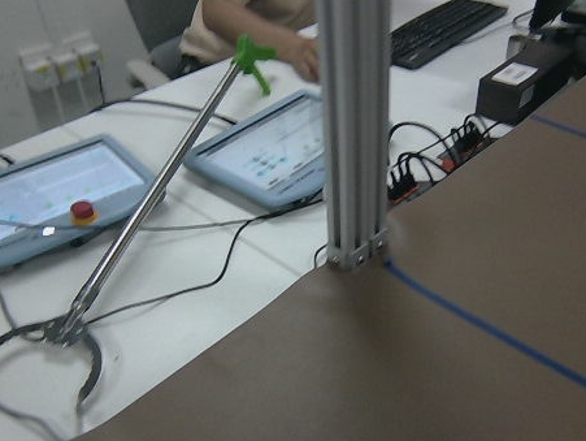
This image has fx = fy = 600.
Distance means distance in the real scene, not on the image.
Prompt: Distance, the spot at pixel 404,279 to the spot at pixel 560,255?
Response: Approx. 17.1 centimetres.

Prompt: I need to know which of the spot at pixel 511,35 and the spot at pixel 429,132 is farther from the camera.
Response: The spot at pixel 511,35.

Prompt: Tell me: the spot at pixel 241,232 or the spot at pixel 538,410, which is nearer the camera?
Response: The spot at pixel 538,410.

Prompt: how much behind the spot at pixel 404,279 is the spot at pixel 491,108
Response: Approx. 44.3 centimetres.

